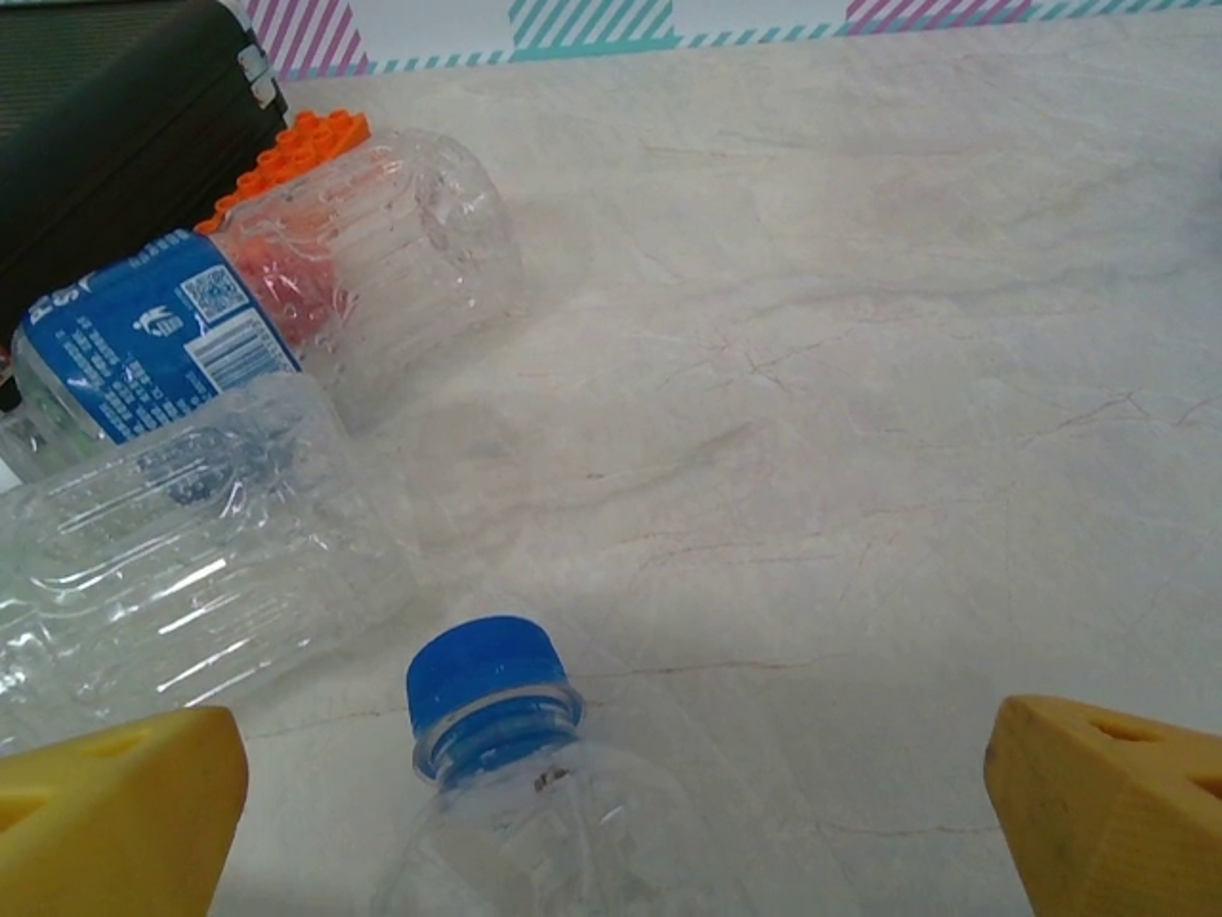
* **grip width for the blue label at pixel 159,333:** 4.6 centimeters.
* **the blue label at pixel 159,333 z-depth:** 17.6 centimeters.
* **the black case at pixel 134,132 camera depth:** 26.3 centimeters.
